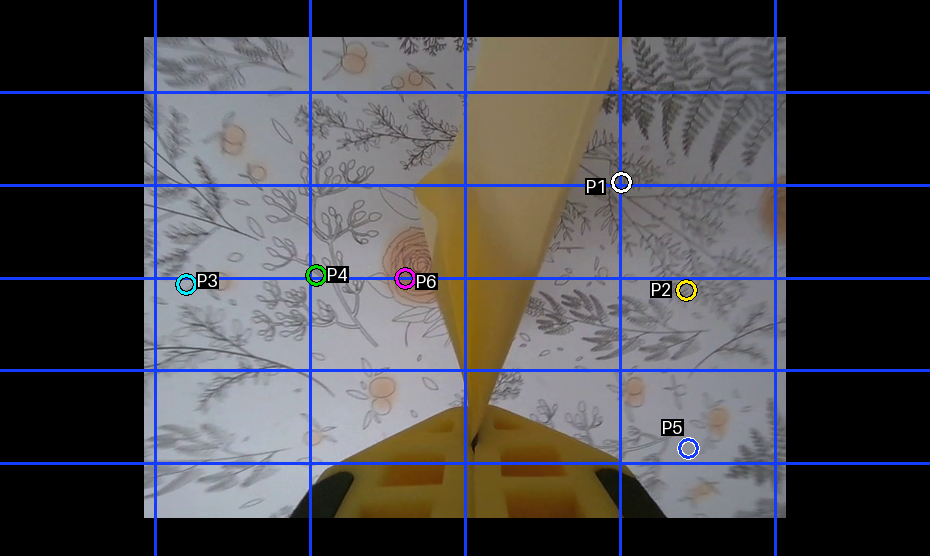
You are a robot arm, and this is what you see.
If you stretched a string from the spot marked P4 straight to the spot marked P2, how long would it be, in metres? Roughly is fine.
It comes to 0.20 m.

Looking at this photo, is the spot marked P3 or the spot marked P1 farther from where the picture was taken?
The spot marked P1 lies farther out.

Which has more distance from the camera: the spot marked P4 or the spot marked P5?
It's the spot marked P5.

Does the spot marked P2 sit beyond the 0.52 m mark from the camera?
Nope

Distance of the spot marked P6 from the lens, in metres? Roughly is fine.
0.20 m.

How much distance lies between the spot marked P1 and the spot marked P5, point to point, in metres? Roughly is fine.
Approximately 0.16 m.

